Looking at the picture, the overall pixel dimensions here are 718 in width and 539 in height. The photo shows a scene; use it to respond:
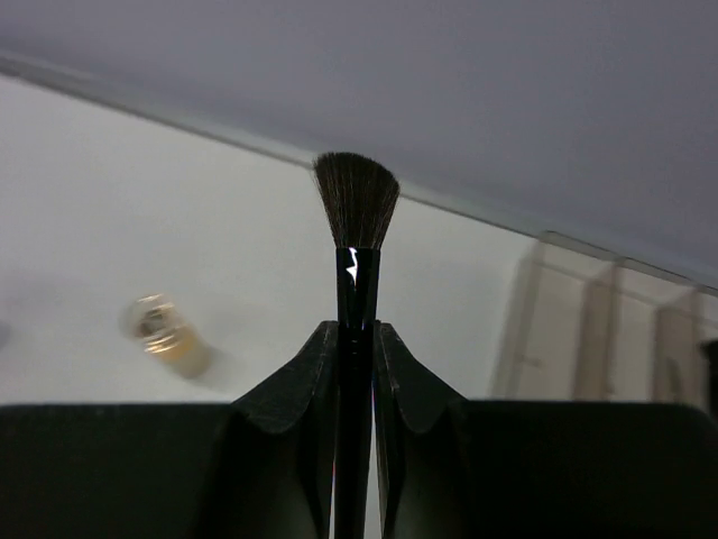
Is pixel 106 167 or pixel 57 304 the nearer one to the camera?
pixel 57 304

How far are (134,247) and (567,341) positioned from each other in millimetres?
446

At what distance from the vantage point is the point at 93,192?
0.467 metres

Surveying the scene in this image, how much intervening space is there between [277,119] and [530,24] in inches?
11.91

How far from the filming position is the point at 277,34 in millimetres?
447

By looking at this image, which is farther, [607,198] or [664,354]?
[607,198]

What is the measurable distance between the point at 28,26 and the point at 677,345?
0.849 m

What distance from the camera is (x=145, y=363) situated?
1.302 feet

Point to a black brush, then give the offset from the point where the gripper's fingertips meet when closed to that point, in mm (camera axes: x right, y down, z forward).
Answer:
(356, 202), offset (0, -43, 1)

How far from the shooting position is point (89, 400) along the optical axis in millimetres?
378

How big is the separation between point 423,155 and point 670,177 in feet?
0.826

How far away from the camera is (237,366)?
15.83 inches

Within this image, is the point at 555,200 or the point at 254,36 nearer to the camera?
the point at 254,36

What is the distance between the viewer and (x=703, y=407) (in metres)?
0.417

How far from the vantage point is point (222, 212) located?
0.470 m

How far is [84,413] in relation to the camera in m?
0.034

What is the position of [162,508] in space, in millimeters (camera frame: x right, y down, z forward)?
(-13, 16, 29)

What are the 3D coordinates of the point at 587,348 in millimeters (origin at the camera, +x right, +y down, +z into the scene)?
(232, 81, 438)
